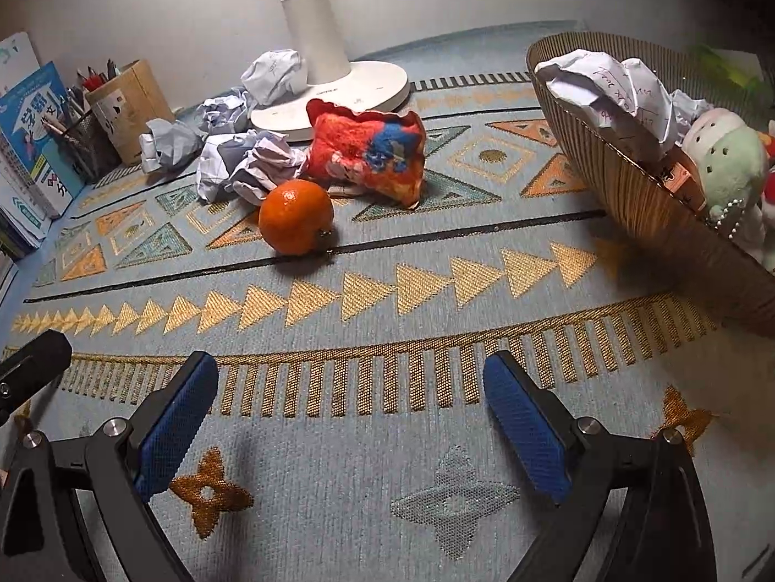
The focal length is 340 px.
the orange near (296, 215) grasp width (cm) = 4
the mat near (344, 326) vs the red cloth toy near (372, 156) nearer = mat
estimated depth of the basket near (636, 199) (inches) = 3
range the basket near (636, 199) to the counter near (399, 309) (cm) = 11
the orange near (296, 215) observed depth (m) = 0.16
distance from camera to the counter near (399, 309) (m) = 0.15
